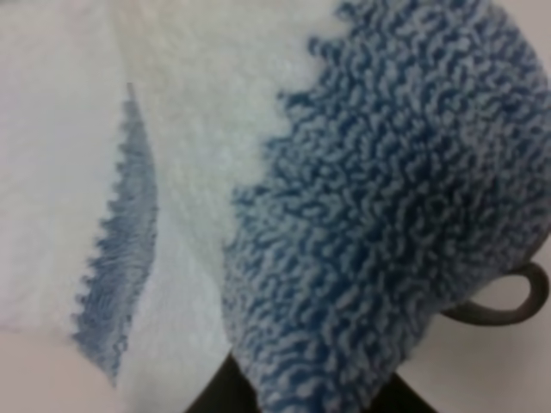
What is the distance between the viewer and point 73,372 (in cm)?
30.0

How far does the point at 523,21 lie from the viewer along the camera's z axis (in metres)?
0.324

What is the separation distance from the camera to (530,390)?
0.365 metres

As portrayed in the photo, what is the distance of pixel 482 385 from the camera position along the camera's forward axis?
1.161ft

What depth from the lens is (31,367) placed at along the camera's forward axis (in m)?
0.293

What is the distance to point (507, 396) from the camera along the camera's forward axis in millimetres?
360
